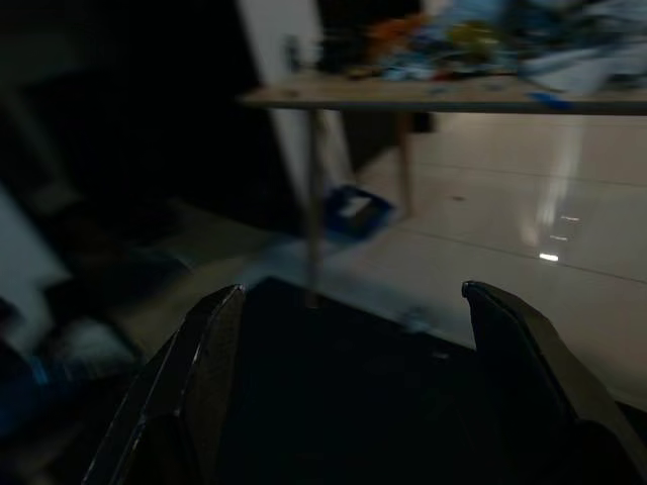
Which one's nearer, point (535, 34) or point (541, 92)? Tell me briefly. Comparing point (535, 34) with point (541, 92), the nearer to the camera is point (541, 92).
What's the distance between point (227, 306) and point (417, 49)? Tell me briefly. The distance from point (227, 306) to point (417, 49) is 89.5 cm.
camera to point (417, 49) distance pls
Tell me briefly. Relative to the camera, point (417, 49) sits at a depth of 86.8 cm.
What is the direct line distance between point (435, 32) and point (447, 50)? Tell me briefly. Measured in 3D, the distance from point (435, 32) to point (447, 50) is 5.9 cm.
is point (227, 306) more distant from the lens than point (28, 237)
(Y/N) N.
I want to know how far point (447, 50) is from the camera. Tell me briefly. The distance between the lens and point (447, 50) is 79.5 cm.
